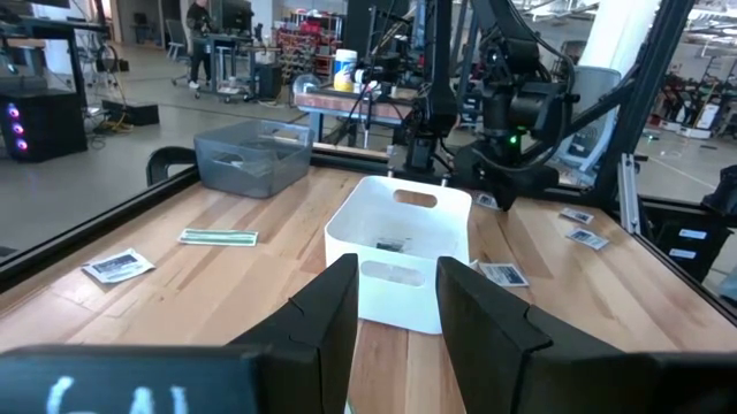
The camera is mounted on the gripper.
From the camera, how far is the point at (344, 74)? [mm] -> It's about 1838 millimetres away.
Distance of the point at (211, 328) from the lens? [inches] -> 12.7 inches.
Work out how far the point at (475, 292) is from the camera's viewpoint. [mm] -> Looks like 81 millimetres.
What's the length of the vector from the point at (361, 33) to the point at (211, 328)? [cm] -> Best guess: 270.1 centimetres.
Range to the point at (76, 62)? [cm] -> Approximately 345.8 centimetres.
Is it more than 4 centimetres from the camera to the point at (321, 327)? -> yes
